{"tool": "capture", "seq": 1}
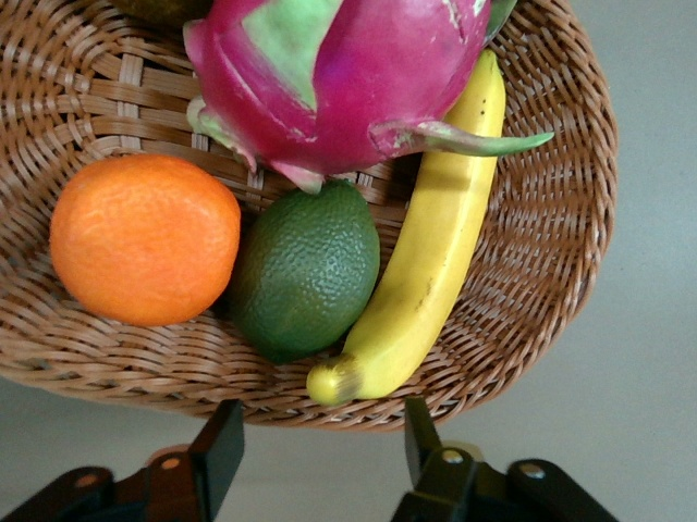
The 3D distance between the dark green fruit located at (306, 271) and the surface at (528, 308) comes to 13.5 cm.
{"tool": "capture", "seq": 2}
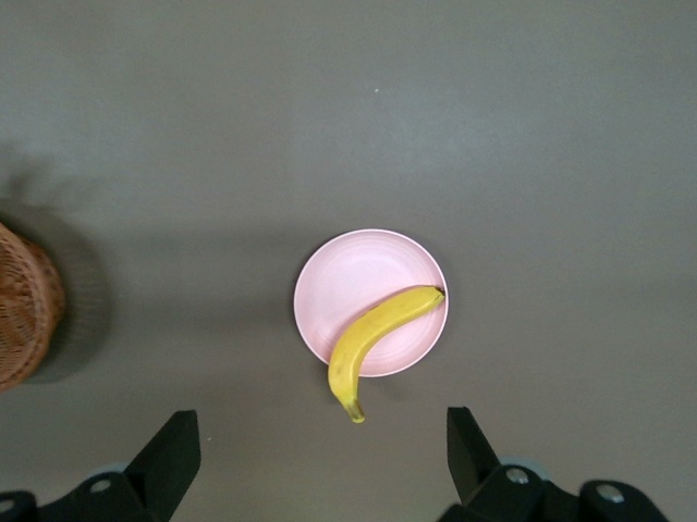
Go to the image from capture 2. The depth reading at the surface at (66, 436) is 60.0 cm.
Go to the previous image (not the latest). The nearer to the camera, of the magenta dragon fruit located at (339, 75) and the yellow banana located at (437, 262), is the magenta dragon fruit.
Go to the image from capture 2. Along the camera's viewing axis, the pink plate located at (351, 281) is 54.4 cm out.
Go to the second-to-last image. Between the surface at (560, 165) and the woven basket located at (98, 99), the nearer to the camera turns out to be the woven basket located at (98, 99).
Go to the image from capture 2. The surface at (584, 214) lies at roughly 53.9 cm from the camera.
